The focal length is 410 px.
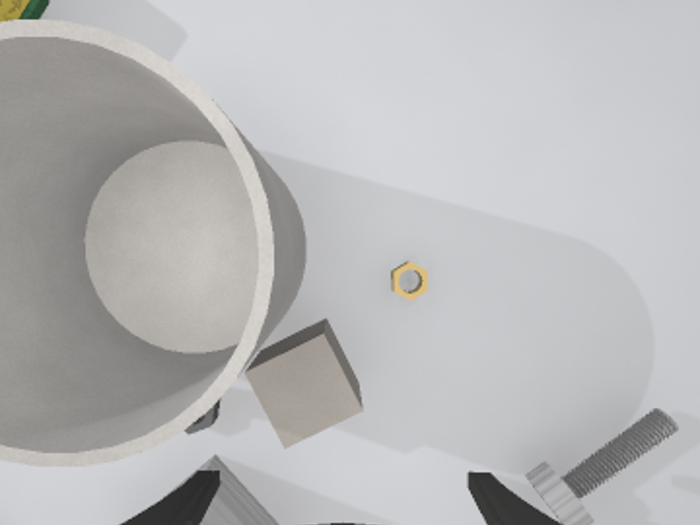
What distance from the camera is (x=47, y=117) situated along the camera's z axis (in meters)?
0.108

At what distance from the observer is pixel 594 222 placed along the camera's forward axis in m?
0.163

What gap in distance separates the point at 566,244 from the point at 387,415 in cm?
9.7

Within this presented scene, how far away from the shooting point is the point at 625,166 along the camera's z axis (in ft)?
0.533

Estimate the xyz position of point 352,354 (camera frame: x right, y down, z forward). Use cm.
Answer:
(0.1, 3.7, 16.2)

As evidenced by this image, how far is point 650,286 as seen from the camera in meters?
0.164

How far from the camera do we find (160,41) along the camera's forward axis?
0.156 m

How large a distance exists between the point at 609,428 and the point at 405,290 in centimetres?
10.1

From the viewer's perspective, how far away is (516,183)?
0.162 meters

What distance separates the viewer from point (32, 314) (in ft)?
0.394

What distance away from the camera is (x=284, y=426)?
0.133 meters

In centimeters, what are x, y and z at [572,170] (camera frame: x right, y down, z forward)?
(8.6, -3.5, 16.2)

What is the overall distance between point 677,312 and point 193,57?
8.33 inches

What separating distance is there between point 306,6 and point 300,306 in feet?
0.366
